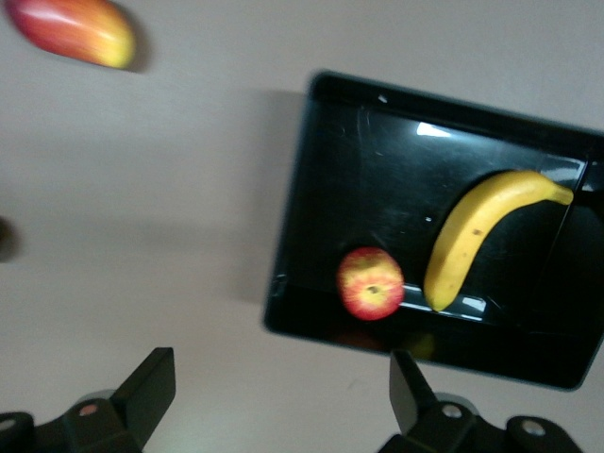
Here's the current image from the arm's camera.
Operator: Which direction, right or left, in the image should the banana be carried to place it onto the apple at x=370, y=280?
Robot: left
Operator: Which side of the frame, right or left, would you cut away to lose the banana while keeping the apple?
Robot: right
